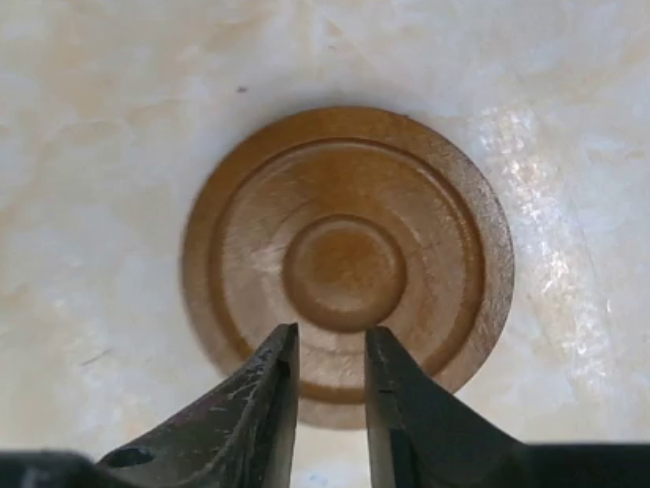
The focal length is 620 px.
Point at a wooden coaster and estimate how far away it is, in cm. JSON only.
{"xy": [344, 221], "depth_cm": 20.1}
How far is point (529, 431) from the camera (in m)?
0.226
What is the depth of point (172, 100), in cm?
20.1
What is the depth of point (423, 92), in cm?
19.8
